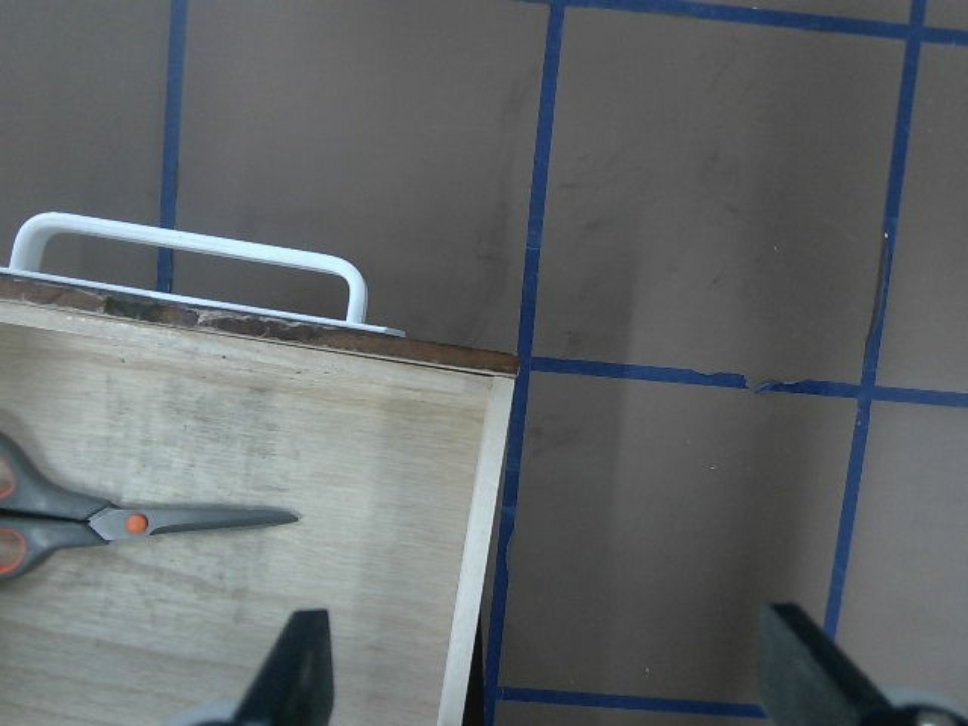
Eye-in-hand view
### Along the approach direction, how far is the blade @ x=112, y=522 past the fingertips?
18.0 centimeters

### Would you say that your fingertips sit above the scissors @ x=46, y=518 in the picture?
no

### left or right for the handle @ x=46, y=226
left

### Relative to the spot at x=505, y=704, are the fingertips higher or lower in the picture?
higher

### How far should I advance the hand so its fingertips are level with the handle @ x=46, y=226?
17.8 centimeters

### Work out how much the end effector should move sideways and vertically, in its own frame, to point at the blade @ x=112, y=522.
left 19.6 centimeters; down 3.6 centimeters

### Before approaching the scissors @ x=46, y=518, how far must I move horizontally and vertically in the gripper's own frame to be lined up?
left 22.7 centimeters; down 3.3 centimeters

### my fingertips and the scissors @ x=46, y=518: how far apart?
29.0 centimeters

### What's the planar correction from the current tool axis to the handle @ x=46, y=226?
left 21.9 centimeters; up 10.7 centimeters

